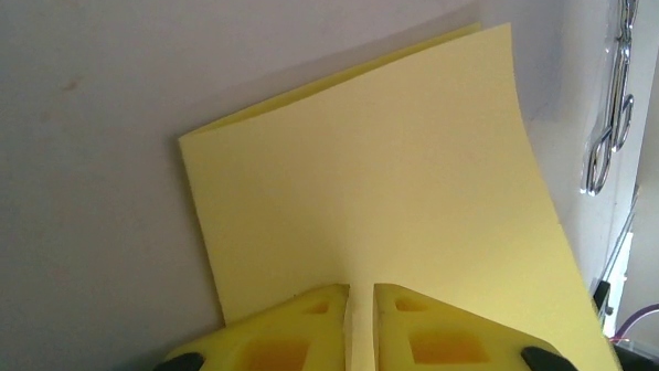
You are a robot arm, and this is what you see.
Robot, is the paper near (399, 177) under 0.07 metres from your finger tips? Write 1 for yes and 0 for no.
1

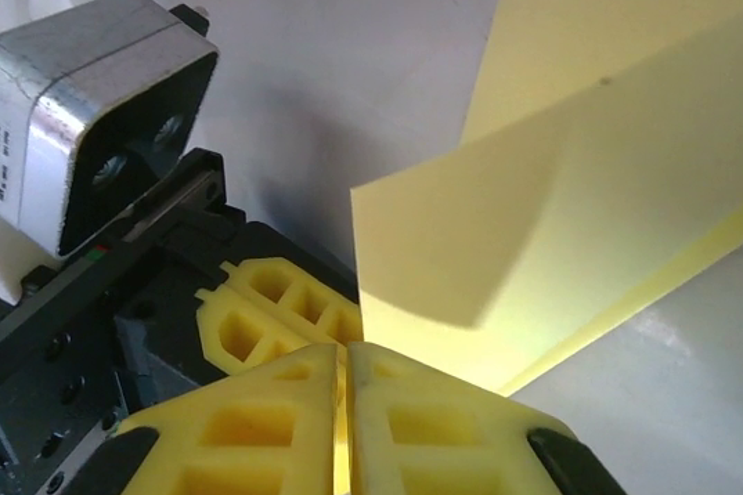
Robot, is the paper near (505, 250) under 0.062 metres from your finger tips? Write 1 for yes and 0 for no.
1

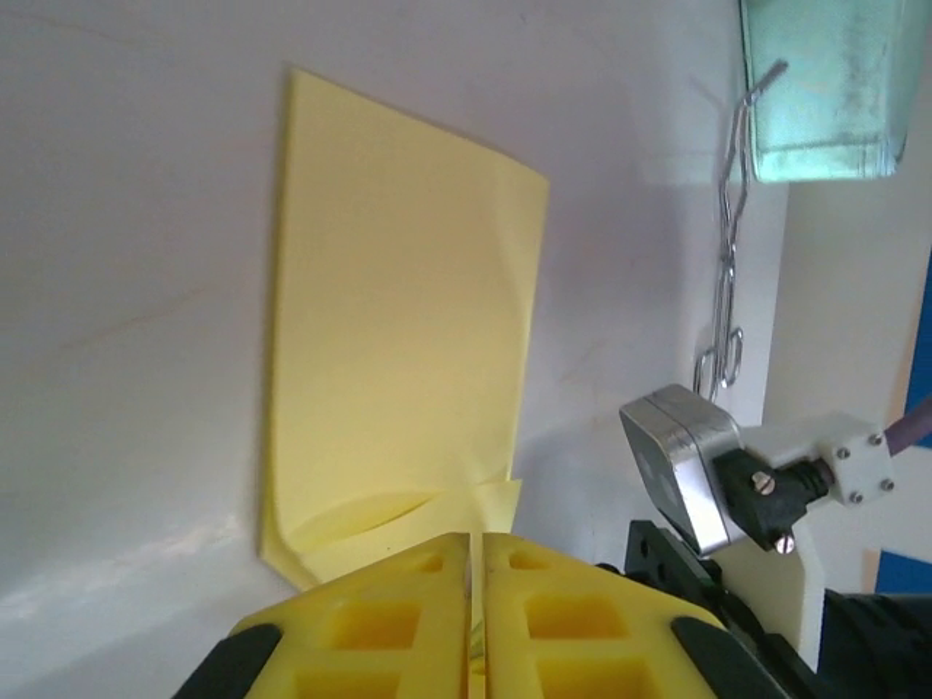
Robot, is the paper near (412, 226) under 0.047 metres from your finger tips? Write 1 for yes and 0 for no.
0

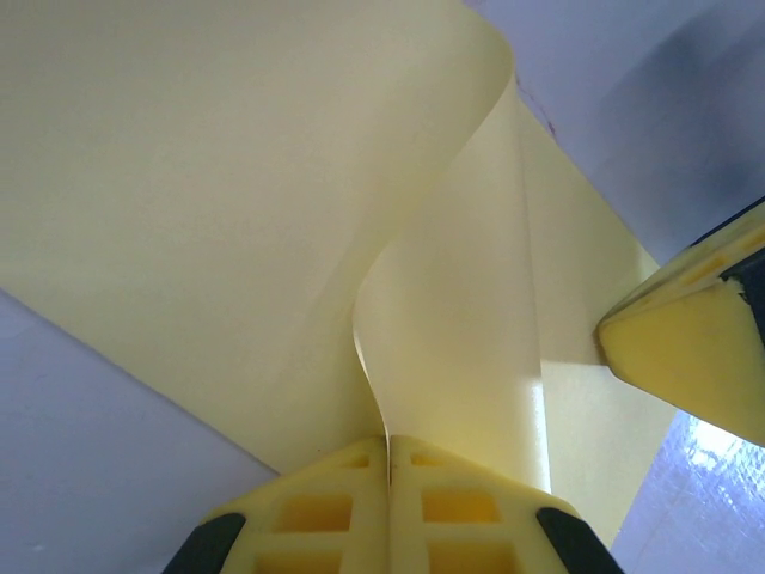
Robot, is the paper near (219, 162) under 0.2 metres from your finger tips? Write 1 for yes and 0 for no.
1

